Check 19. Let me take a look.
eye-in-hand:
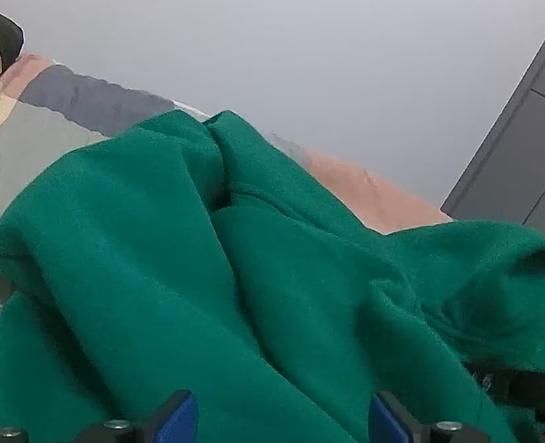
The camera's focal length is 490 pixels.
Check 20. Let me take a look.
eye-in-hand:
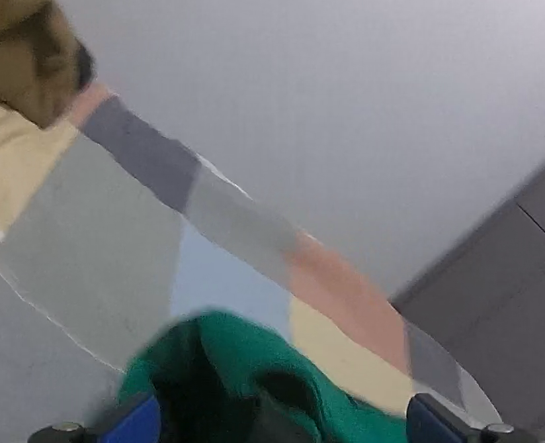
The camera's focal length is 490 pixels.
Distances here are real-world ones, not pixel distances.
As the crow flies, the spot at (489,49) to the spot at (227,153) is 3 feet.
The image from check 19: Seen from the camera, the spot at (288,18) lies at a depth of 5 feet.
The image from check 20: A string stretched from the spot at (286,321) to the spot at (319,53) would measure 4 feet.
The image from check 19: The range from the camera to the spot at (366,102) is 5 feet.
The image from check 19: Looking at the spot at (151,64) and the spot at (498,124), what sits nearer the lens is the spot at (151,64).
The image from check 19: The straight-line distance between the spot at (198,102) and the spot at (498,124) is 4 feet.
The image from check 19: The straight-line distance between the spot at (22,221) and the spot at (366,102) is 5 feet.
